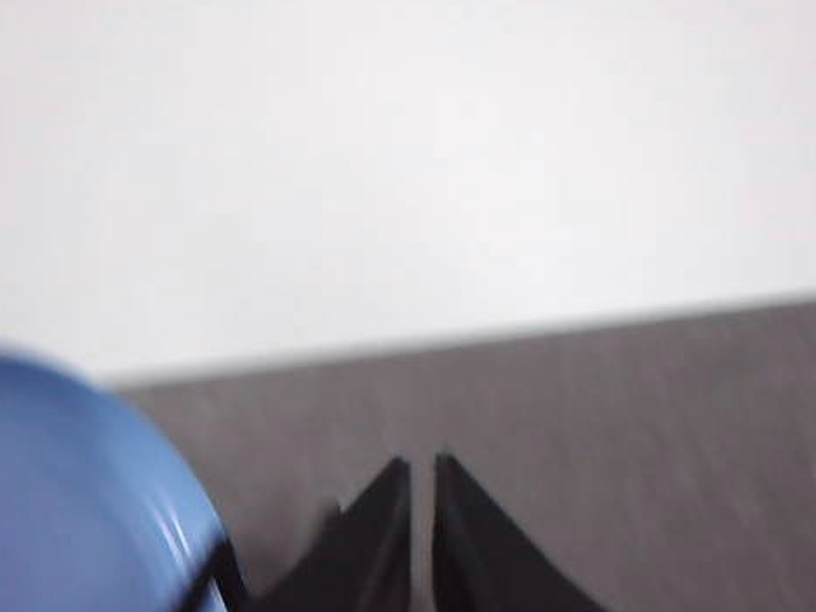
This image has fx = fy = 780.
the blue plate @ [6, 524] left or right of hand:
left
remaining fingertip advance to the blue plate @ [6, 524]:
17.2 centimetres
